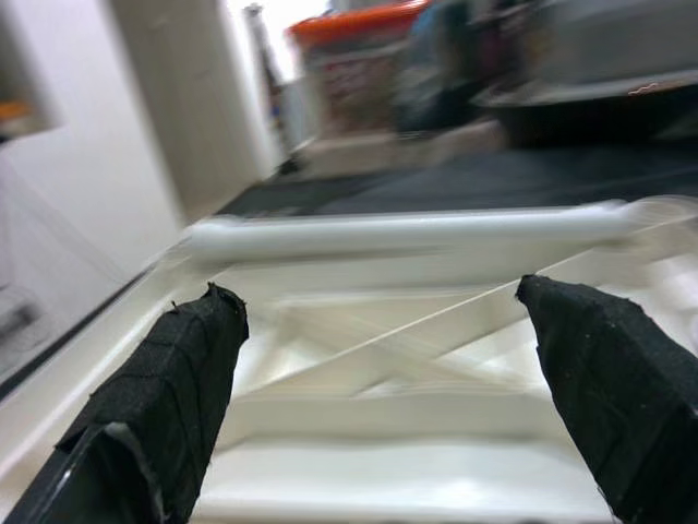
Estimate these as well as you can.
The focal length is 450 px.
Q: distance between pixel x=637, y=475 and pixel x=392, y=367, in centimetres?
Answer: The straight-line distance between pixel x=637, y=475 and pixel x=392, y=367 is 19.8 cm.
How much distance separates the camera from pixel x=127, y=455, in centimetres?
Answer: In this image, the depth of pixel x=127, y=455 is roughly 6.0 cm.
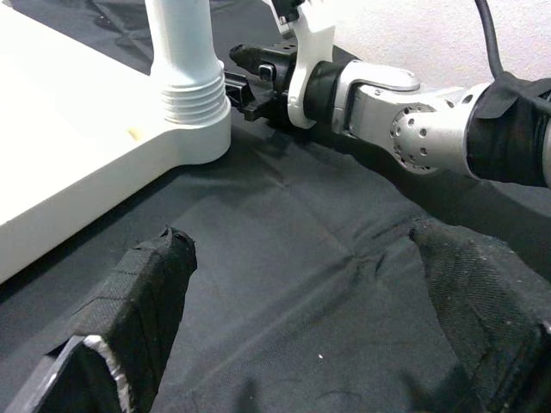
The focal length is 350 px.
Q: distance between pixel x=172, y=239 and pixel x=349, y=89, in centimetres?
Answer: The straight-line distance between pixel x=172, y=239 and pixel x=349, y=89 is 21.6 cm.
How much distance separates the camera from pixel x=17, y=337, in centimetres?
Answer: In this image, the depth of pixel x=17, y=337 is roughly 18.8 cm.
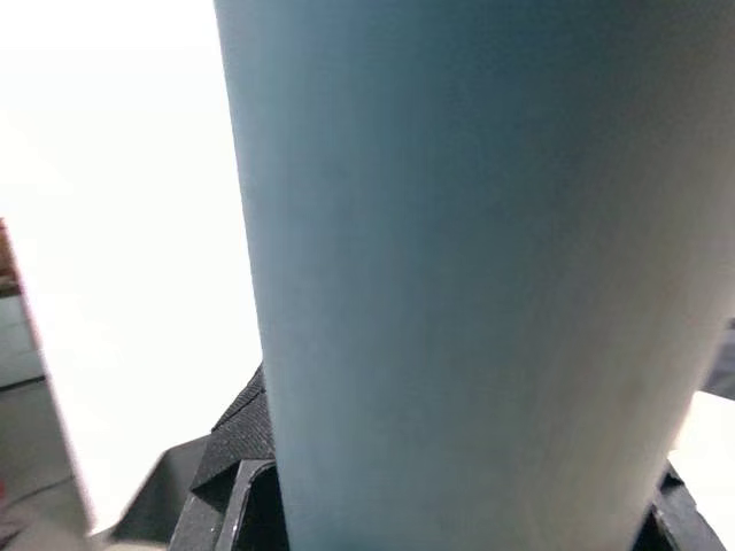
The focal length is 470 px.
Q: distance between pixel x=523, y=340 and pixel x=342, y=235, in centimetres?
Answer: The straight-line distance between pixel x=523, y=340 and pixel x=342, y=235 is 2.2 cm.
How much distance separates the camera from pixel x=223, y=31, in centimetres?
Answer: In this image, the depth of pixel x=223, y=31 is roughly 5.4 cm.
